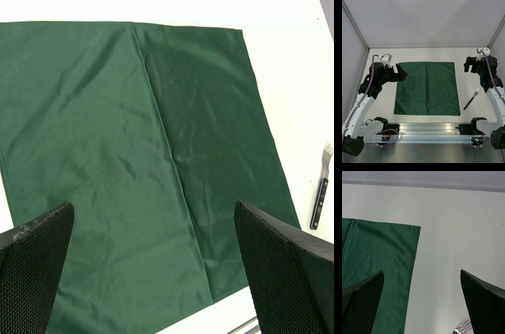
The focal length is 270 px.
Q: distance from fingertips to the napkin near (130, 160) (centimeters)? Digits only.
A: 27.1
